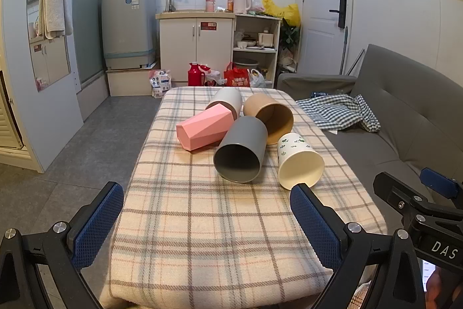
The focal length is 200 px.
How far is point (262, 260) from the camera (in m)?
0.186
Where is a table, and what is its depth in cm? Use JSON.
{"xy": [214, 231], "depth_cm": 22.5}
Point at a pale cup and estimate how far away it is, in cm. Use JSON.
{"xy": [229, 98], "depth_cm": 41.4}
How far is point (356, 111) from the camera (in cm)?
86.5
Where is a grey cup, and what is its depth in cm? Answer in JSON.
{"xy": [240, 153], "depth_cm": 34.1}
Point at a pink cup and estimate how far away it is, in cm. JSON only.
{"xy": [202, 131], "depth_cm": 34.4}
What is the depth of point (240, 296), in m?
0.148
